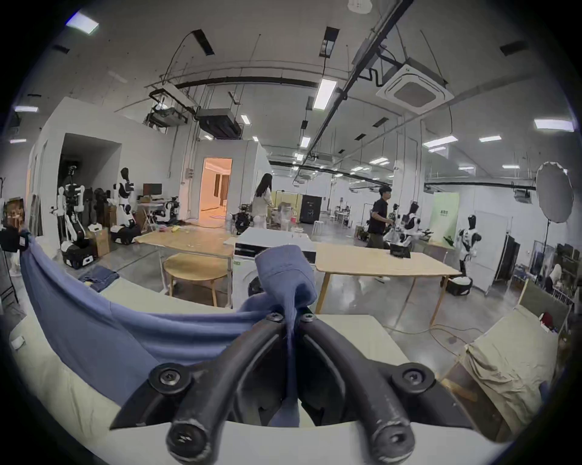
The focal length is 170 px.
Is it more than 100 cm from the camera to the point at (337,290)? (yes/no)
Yes

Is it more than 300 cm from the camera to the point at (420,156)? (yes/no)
Yes

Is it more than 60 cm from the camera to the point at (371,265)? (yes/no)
Yes

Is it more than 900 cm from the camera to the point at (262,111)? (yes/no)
No

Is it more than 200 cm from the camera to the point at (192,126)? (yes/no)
Yes

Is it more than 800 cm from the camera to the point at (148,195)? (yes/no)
No

